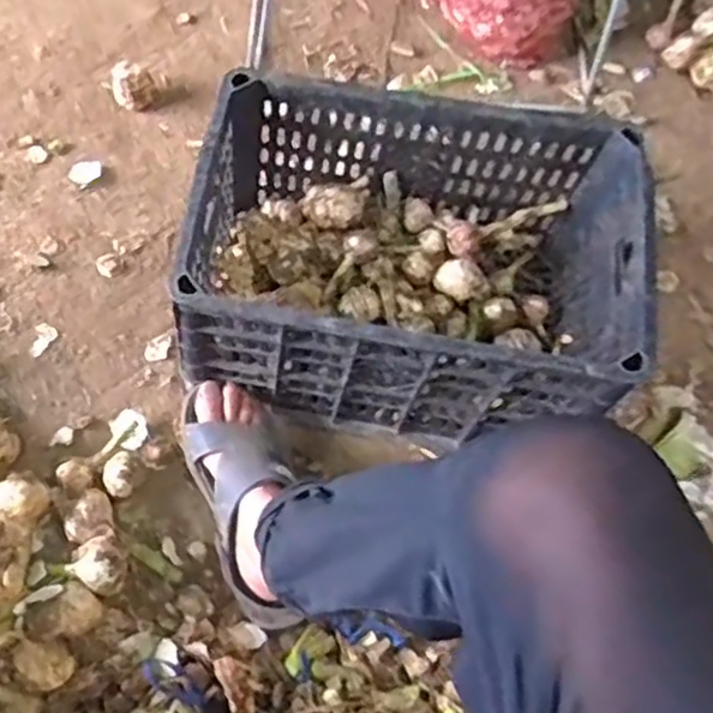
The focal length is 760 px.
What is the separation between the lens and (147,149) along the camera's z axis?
1058mm

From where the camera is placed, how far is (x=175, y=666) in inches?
27.40

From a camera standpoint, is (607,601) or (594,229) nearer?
(607,601)

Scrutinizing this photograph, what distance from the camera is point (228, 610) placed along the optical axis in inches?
30.61

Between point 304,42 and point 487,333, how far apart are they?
0.55 m

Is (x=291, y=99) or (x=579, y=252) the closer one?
(x=291, y=99)

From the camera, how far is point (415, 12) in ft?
4.04

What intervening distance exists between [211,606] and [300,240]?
41.8 cm

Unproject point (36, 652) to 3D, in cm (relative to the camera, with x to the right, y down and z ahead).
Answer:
(-30.2, 28.0, 66.0)

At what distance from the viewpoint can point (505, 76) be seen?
1173 mm

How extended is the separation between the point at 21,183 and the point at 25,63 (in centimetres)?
22.5

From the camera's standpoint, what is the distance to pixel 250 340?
77.1 cm

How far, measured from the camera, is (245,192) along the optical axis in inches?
37.22

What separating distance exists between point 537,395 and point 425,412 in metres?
0.12

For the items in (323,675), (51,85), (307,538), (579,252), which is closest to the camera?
(307,538)

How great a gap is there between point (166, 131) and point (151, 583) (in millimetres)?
635

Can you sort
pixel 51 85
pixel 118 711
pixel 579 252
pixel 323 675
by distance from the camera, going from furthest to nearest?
pixel 51 85
pixel 579 252
pixel 323 675
pixel 118 711

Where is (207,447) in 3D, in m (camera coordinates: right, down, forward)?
(-0.165, 0.099, 0.811)

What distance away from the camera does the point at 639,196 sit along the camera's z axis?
842mm

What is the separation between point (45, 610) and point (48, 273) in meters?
0.43

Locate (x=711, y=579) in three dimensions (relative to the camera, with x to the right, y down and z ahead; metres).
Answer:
(0.150, 0.099, 0.359)

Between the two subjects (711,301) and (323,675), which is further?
(711,301)

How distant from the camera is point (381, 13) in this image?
1.21 metres
